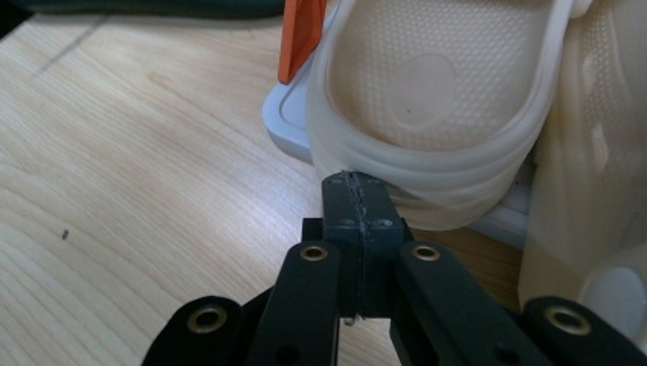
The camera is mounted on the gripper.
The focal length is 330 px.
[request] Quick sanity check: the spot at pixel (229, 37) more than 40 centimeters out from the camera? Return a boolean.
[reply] false
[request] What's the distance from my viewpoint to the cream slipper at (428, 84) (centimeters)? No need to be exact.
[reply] That's 12 centimeters.
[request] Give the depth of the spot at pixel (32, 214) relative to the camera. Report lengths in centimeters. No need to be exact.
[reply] It's about 18 centimeters away.
